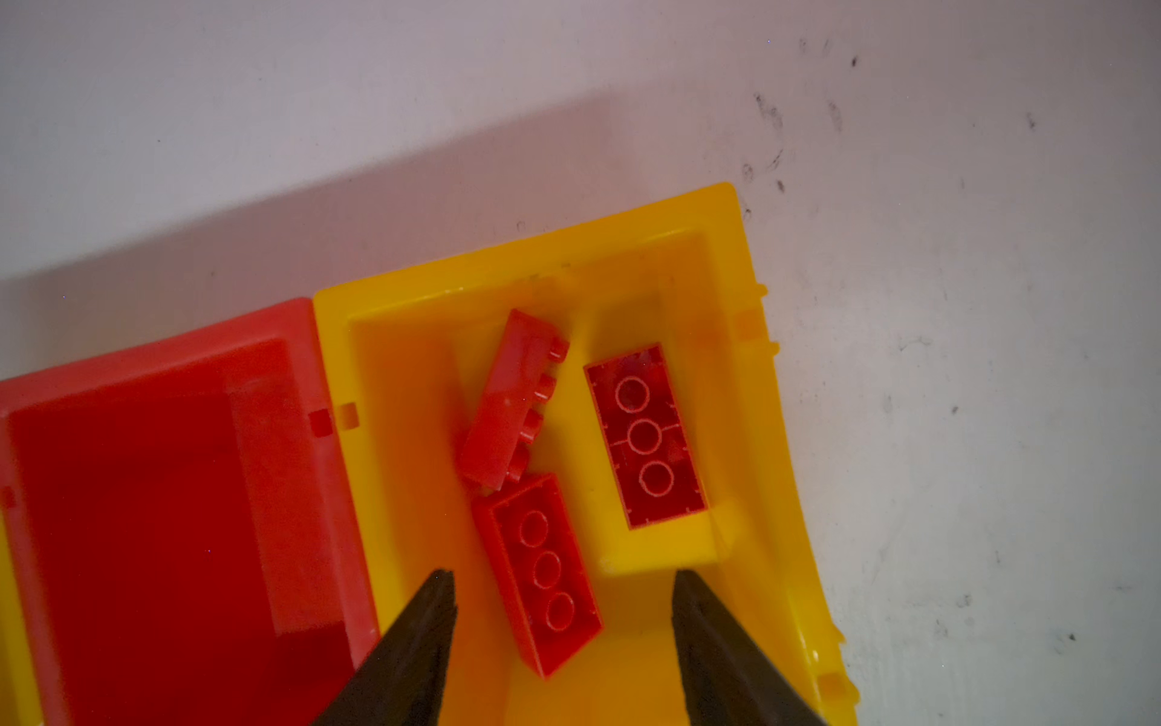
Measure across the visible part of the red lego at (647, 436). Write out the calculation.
Real size ~ 3.0 cm
Edges: (607, 448), (682, 426)
Size in pixels = sqrt((682 - 607)**2 + (448 - 426)**2) = 78 px
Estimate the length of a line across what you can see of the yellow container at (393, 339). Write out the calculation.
Real size ~ 11.8 cm
Edges: (365, 551), (788, 454)
Size in pixels = sqrt((788 - 365)**2 + (551 - 454)**2) = 434 px
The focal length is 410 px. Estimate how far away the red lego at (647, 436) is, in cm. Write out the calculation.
Depth = focal length * real size / size in pixels = 410 * 3.0 / 78 = 15.8 cm
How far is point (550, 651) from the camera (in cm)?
16.2
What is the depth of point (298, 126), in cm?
20.2
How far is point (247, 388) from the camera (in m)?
0.198
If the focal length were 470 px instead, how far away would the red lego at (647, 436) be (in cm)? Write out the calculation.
Depth = focal length * real size / size in pixels = 470 * 3.0 / 78 = 18.1 cm
